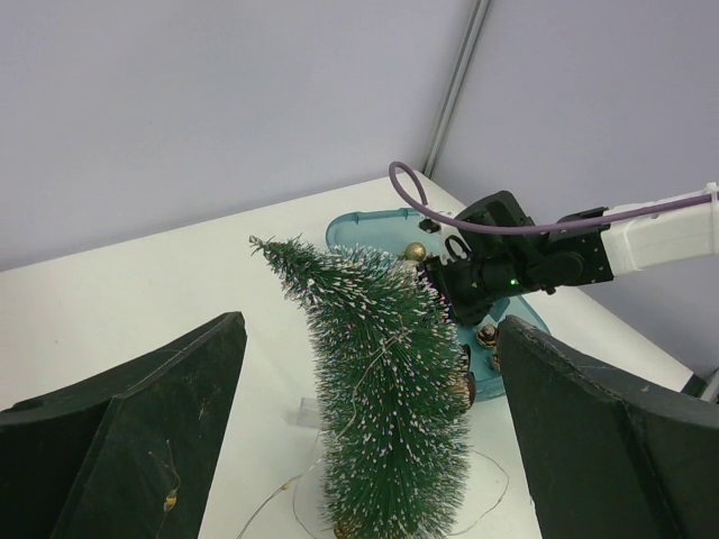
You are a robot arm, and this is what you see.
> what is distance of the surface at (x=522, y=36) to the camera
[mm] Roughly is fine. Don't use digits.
eight hundred forty-eight millimetres
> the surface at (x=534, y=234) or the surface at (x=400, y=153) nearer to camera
the surface at (x=534, y=234)
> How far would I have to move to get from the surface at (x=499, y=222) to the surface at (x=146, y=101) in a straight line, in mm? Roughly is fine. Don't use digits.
five hundred two millimetres
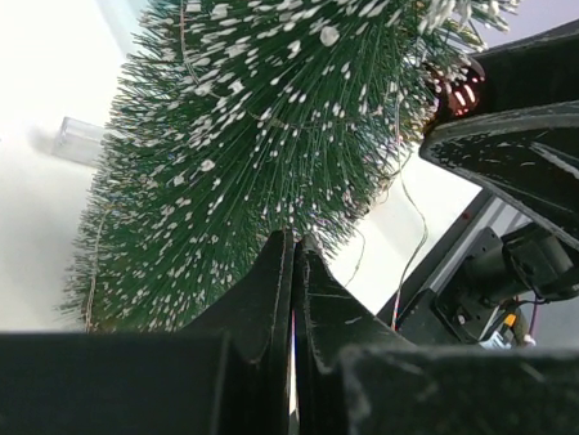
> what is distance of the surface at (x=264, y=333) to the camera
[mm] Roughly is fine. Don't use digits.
seventy-eight millimetres
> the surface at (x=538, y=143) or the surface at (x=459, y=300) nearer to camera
the surface at (x=538, y=143)
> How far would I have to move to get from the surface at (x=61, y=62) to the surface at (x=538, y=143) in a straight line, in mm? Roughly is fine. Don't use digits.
four hundred twelve millimetres
